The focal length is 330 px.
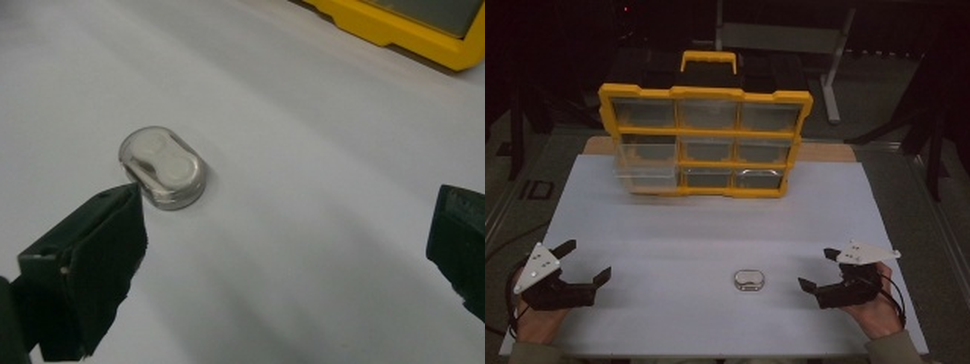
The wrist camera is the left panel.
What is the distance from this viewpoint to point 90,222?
0.071 metres

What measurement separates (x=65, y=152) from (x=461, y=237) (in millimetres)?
251

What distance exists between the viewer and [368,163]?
0.222m

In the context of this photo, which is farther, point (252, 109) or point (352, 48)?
point (352, 48)

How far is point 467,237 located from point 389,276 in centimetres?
11.3

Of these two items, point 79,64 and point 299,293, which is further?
point 79,64

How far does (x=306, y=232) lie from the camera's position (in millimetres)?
195

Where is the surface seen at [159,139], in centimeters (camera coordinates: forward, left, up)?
(22.3, 5.5, 2.9)

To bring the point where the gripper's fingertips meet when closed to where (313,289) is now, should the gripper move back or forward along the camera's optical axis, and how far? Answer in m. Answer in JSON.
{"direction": "forward", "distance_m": 0.064}

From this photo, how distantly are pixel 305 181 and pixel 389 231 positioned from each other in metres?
0.059

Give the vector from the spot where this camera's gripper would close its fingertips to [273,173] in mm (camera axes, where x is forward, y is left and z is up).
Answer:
(110, -9, 14)

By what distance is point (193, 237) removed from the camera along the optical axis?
199 millimetres

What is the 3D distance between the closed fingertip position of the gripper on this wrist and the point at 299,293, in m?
0.084

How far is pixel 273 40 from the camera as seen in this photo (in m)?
0.313

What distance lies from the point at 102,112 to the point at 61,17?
0.177m

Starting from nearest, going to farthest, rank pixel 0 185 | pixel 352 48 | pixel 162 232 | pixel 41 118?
pixel 162 232, pixel 0 185, pixel 41 118, pixel 352 48

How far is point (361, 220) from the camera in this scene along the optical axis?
198 millimetres

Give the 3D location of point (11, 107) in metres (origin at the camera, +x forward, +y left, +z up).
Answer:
(0.279, 0.193, 0.063)

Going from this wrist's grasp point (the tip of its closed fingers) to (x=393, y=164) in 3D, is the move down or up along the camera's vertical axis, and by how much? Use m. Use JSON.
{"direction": "up", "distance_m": 0.020}

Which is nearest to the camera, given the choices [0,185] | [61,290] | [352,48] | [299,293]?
[61,290]

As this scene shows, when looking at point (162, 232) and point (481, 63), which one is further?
point (481, 63)

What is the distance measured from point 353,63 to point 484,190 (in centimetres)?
14.9

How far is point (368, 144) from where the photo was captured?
23.1 centimetres

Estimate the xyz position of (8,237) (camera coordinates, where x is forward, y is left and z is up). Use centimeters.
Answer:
(20.7, 14.5, -3.4)

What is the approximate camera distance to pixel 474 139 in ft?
0.747

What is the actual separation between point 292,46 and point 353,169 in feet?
0.489

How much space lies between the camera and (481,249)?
71 mm
